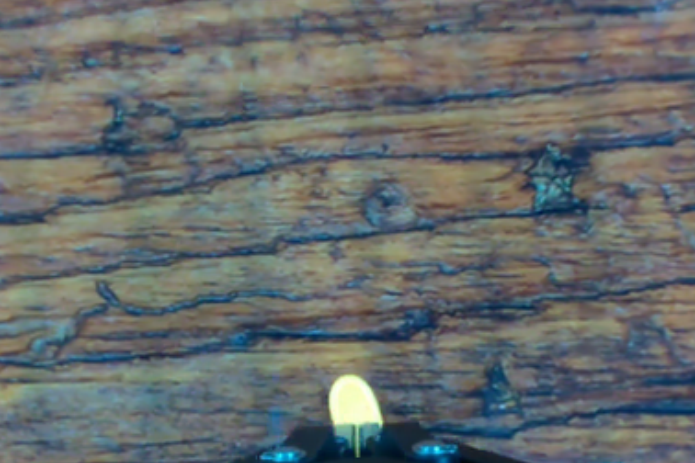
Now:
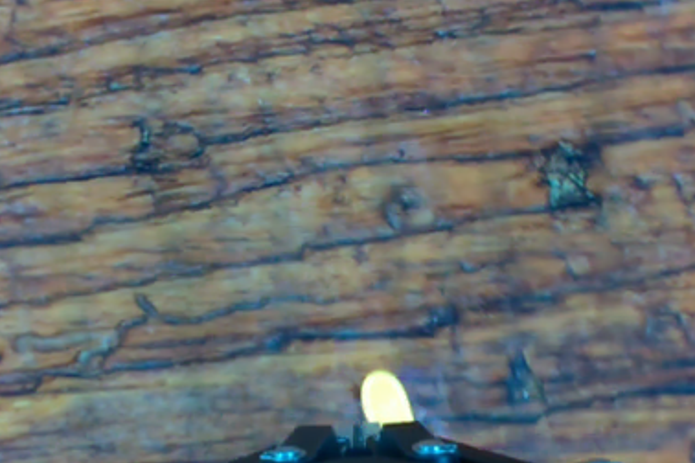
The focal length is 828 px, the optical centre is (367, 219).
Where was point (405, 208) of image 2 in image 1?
[385, 205]
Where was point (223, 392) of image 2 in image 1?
[183, 389]
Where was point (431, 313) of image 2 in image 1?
[406, 315]
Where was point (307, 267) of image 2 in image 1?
[280, 261]
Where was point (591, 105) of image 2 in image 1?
[580, 109]
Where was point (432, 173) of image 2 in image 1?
[416, 170]
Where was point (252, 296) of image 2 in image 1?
[221, 289]
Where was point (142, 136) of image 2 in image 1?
[115, 116]
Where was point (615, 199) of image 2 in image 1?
[601, 206]
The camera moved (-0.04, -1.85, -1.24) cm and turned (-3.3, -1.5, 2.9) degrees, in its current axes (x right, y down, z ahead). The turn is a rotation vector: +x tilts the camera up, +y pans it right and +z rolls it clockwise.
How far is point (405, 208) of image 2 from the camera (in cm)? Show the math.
In image 1: (385, 205)
Lens distortion: small
Without the rotation = (385, 205) rotated by (3.3, 1.5, -2.9) degrees = (405, 156)
Parallax in y = 156 - 208 = -52 px
Pixels from centre = 156 - 219 = -63 px
Depth = (focal length * move down - pixels from centre * move ahead) / parallax = (828 * (-1.85) - (-63) * (-1.24)) / (-52) = (-1531.8 - 78.12) / (-52) = -1609.92 / (-52) = 31.0 cm
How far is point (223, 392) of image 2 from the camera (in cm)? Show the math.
In image 1: (183, 389)
Lens distortion: small
Without the rotation = (183, 389) rotated by (3.3, 1.5, -2.9) degrees = (215, 347)
Parallax in y = 347 - 392 = -45 px
Pixels from centre = 347 - 219 = 128 px
Depth = (focal length * move down - pixels from centre * move ahead) / parallax = (828 * (-1.85) - 128 * (-1.24)) / (-45) = (-1531.8 - (-158.72)) / (-45) = -1373.08 / (-45) = 30.5 cm
